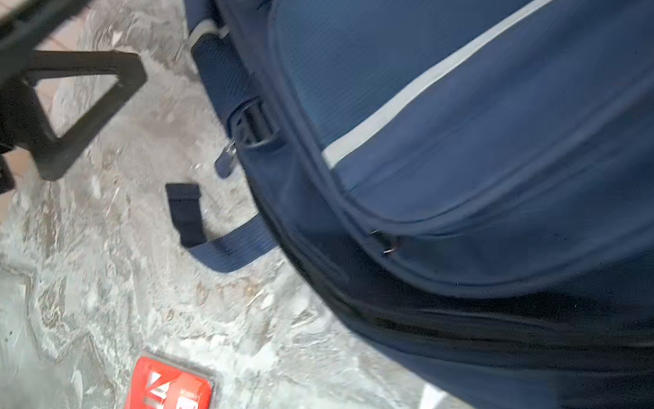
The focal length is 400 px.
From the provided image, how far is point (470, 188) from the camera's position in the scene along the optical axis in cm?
14.7

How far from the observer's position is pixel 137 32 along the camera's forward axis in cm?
44.2

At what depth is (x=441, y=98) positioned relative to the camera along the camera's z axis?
0.16m

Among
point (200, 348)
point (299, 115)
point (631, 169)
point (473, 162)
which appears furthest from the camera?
point (200, 348)

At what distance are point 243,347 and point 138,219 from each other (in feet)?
0.54

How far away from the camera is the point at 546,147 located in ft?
0.44

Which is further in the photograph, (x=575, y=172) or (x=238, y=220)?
(x=238, y=220)

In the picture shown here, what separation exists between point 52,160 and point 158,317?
142mm

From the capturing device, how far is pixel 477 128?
0.15 meters

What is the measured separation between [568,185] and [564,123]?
18 mm

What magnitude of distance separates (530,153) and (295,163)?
0.12 metres

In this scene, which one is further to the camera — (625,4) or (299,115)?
(299,115)

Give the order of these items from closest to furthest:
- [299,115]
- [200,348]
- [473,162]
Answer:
1. [473,162]
2. [299,115]
3. [200,348]

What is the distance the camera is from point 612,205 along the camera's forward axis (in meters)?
0.13

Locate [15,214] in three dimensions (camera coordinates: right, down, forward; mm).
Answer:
(-389, 12, 463)

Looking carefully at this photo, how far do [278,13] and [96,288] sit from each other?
0.28 meters

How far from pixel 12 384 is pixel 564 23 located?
0.50 m

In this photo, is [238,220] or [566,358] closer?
[566,358]

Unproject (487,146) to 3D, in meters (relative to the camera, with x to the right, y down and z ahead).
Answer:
(0.055, -0.018, 0.146)

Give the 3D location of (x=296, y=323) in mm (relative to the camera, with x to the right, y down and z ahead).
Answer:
(-20, 68, 235)

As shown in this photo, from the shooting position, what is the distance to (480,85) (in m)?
0.15

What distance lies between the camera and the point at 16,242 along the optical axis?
1.446 ft

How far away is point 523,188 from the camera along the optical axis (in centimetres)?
13.8
